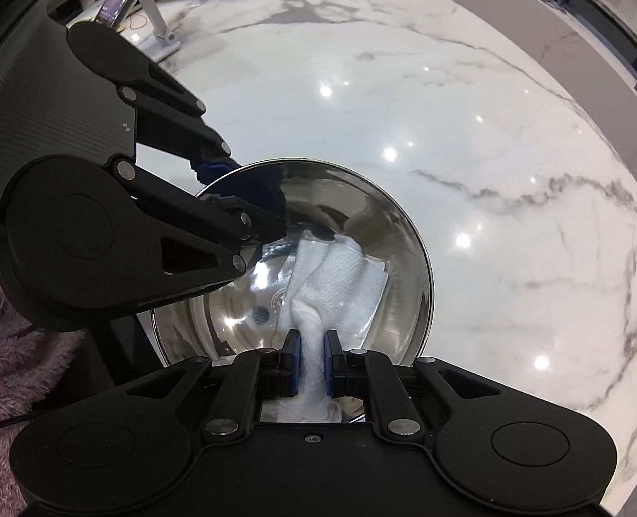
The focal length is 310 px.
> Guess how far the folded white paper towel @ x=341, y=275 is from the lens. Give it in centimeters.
14.7 cm or so.
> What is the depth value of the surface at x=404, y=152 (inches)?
I'd estimate 9.5 in.
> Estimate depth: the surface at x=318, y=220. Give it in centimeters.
About 15.3 cm.
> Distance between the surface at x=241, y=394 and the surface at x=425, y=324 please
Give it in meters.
~0.092 m
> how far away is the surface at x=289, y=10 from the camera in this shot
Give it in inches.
Looks like 12.1 in.
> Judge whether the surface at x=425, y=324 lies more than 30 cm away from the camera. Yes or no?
No.
